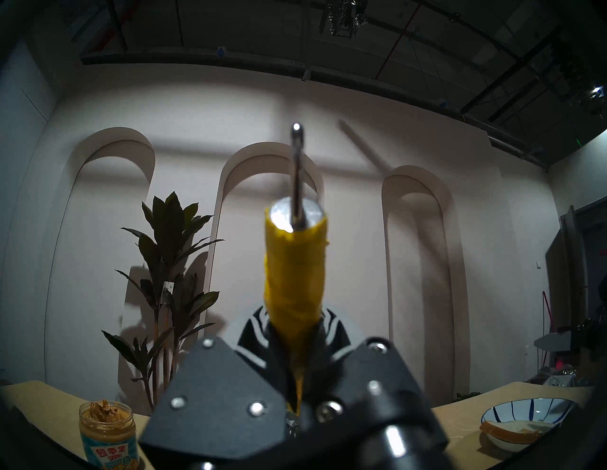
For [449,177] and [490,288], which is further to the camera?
[449,177]

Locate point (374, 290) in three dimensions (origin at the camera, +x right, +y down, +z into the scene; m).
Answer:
(0.556, 0.413, 1.648)

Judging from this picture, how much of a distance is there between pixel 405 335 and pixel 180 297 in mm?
1702

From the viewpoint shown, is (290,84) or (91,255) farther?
(290,84)

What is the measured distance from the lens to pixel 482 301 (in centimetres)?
178.5

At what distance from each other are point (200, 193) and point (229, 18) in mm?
3096

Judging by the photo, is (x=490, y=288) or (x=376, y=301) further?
(x=490, y=288)

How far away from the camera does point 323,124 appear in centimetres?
197.6

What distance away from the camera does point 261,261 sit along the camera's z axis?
1.744m

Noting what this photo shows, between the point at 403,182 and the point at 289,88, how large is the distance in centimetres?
140.5

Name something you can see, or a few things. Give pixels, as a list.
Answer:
- knife (293, 259)

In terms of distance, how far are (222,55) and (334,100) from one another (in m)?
1.137

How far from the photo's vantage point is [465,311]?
1766 mm

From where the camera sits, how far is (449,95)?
3.920m

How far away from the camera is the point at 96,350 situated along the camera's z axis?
52.55 inches

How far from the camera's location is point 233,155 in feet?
5.681

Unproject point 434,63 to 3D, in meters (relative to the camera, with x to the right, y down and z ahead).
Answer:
(2.364, -2.933, 3.411)

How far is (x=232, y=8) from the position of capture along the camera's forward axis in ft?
8.750
